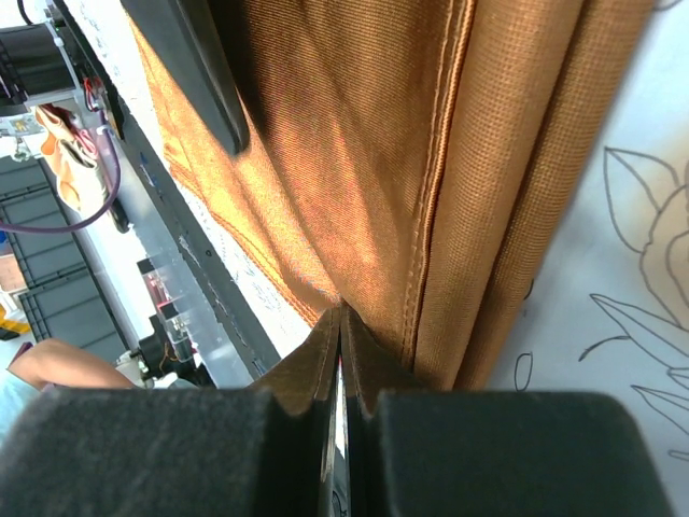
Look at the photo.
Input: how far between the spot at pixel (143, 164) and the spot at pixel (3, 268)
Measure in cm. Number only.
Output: 236.5
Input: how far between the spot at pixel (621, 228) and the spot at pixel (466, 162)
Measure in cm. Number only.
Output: 2.5
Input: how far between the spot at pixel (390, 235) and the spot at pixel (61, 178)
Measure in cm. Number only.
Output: 102.7
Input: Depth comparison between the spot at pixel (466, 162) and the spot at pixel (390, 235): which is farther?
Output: spot at pixel (390, 235)
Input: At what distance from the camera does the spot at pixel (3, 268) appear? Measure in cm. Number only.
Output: 216.1
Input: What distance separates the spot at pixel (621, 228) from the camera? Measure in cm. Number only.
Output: 6.3
